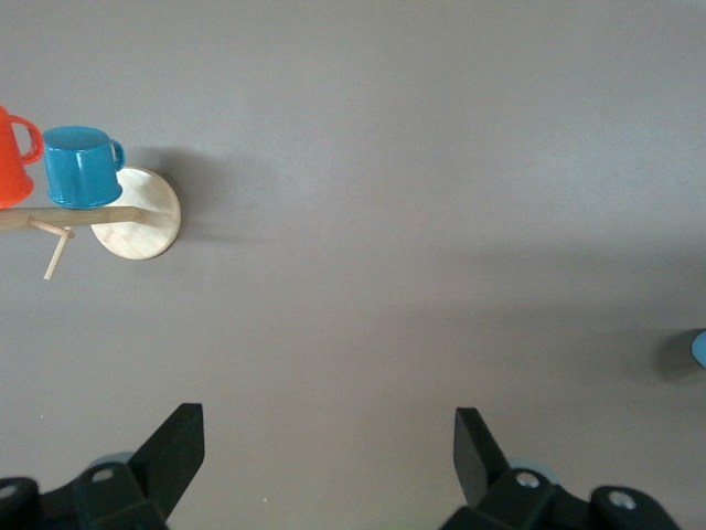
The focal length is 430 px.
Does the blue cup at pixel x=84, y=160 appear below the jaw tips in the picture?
no
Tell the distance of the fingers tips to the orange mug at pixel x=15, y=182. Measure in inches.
14.3
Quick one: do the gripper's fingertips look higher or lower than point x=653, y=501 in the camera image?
higher
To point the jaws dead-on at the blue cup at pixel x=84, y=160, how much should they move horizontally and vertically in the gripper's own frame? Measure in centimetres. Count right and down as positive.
-27.9, -15.2
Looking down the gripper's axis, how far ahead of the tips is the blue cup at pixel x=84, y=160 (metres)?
0.299
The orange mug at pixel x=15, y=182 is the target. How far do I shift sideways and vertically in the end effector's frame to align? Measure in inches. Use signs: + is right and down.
-10.9, -4.6
